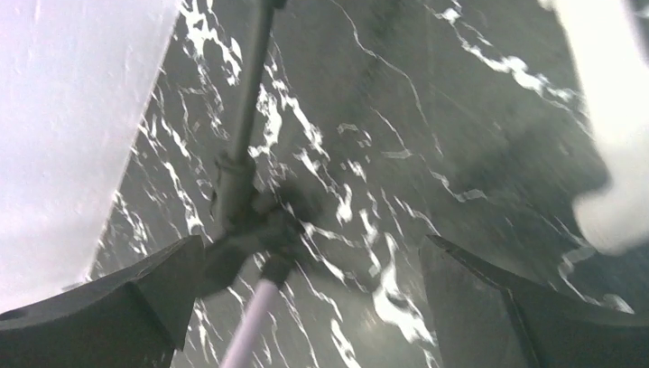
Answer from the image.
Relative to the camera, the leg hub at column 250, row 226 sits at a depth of 236mm.
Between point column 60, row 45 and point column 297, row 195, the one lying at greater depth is point column 60, row 45.
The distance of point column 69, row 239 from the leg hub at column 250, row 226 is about 397mm.
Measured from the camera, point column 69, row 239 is 501mm away.
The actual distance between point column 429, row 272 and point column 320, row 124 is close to 122mm.
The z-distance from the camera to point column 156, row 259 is 113mm.
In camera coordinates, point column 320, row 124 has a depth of 234mm.
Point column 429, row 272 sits 139mm from the camera.
